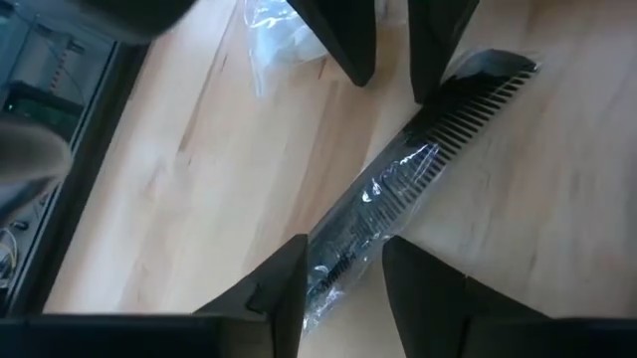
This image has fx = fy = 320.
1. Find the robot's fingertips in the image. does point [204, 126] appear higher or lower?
Point [204, 126] is higher in the image.
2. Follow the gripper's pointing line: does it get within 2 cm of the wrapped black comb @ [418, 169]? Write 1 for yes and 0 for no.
0
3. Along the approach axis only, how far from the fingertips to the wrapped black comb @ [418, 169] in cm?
The wrapped black comb @ [418, 169] is 0.6 cm ahead.
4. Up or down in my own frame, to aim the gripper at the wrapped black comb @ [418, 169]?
In the tool frame, pointing straight at the wrapped black comb @ [418, 169] requires the gripper to move up.
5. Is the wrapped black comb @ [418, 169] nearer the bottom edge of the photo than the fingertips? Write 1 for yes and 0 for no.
0.
